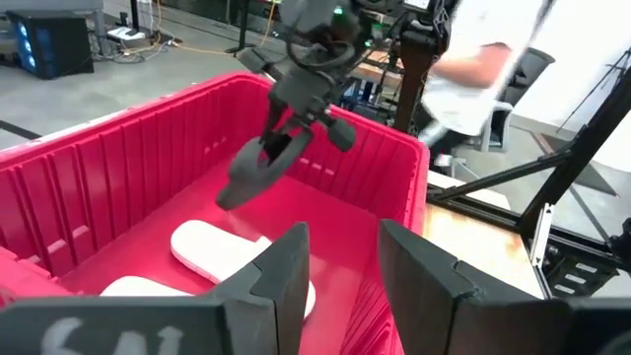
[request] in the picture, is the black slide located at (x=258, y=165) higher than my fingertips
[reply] yes
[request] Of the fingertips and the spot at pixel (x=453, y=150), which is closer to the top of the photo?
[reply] the spot at pixel (x=453, y=150)
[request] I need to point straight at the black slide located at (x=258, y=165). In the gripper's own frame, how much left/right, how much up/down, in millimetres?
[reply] 96 mm to the left, then 80 mm down
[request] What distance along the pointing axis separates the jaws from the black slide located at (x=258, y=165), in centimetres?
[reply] 34.1 cm
